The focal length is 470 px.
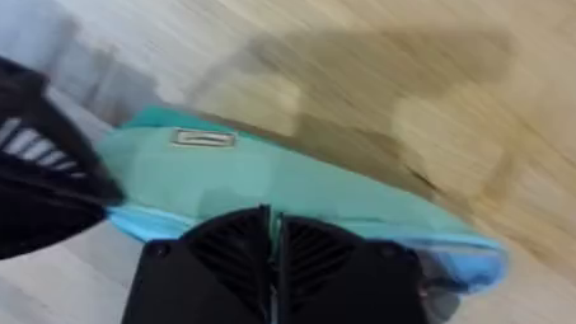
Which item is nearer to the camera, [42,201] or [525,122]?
[42,201]

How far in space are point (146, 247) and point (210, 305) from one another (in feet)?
0.119

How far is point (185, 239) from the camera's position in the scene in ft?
0.549

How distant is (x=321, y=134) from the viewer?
0.305 metres

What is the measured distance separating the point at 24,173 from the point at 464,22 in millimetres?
258

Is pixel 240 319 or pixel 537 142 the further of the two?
pixel 537 142

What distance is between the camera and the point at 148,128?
277 millimetres

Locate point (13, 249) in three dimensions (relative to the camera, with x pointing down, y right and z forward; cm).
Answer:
(3.9, -12.1, 19.9)

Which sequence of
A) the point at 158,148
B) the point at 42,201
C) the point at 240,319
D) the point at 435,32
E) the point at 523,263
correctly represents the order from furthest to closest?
the point at 523,263
the point at 435,32
the point at 158,148
the point at 42,201
the point at 240,319

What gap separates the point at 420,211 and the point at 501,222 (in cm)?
12.8

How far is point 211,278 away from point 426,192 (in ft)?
0.657

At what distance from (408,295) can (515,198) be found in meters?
0.203

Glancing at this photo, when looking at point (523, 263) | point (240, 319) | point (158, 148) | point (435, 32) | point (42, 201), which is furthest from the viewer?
point (523, 263)

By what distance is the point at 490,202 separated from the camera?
31.2 centimetres

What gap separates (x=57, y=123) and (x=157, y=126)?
0.288 ft

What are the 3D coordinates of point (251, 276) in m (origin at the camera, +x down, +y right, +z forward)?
(0.039, -0.013, 0.157)

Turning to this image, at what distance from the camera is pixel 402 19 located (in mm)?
294

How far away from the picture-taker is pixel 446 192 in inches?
12.22

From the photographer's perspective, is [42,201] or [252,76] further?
[252,76]

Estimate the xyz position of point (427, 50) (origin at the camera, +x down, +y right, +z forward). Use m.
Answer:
(-0.070, 0.087, 0.296)

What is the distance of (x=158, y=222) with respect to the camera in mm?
225

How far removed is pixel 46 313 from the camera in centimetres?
32.4

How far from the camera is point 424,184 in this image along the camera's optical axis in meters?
0.310
